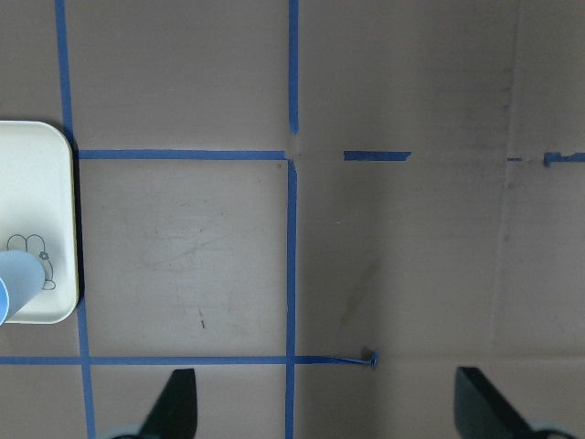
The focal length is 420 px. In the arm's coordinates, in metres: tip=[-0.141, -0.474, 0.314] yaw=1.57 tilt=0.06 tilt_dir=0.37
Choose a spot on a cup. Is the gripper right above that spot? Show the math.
Cup: pixel (21, 269)
Going straight down, the gripper lands at: (299, 227)
Offset right in the image ≈ -0.290 m
Offset up in the image ≈ -0.032 m
Image right, in the arm's axes = (cos(yaw), sin(yaw)) = (cos(1.57), sin(1.57)) = (0.001, 1.000)
Image up, in the arm's axes = (-sin(yaw), cos(yaw)) = (-1.000, 0.001)
Move = offset right * image right + offset up * image up = -0.290 * (0.001, 1.000) + (-0.032) * (-1.000, 0.001) = (0.032, -0.290) m
Target = tip + move = (-0.141, -0.474) + (0.032, -0.290) = (-0.109, -0.764) m
Distance to move = sqrt(0.032^2 + (-0.290)^2) = 0.292 m
Lined up (within 0.02 m)? 0.292 >= 0.02, so no
